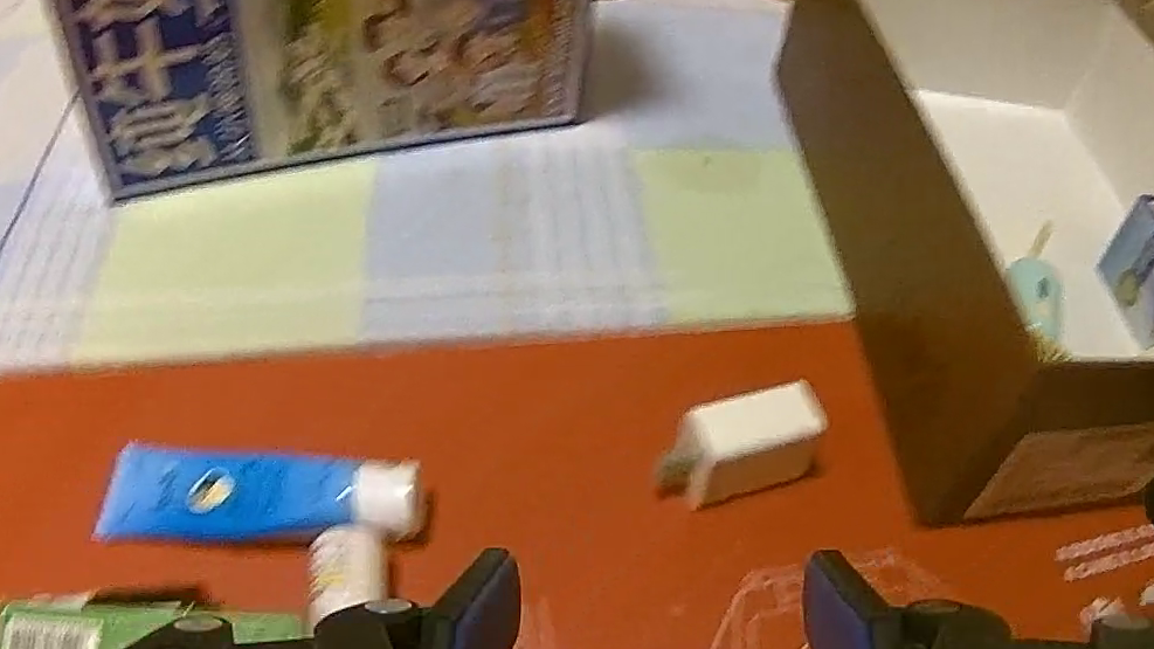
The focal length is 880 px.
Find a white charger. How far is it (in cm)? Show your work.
Pixel: (747, 441)
Opposite edges: (658, 467), (826, 423)
Span in the image = √((826 - 658)² + (467 - 423)²) = 174 px
Actual span ≈ 7.0 cm
Depth = focal length · actual span / span in the image = 880 · 7.0 / 174 = 35.4 cm
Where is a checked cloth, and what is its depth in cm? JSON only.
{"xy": [453, 244], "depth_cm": 42.8}
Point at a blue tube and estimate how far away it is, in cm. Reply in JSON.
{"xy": [243, 491], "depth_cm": 31.7}
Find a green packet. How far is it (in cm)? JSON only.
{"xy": [57, 634], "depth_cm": 22.0}
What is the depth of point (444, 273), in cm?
41.5
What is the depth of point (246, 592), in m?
0.300
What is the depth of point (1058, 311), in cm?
43.1
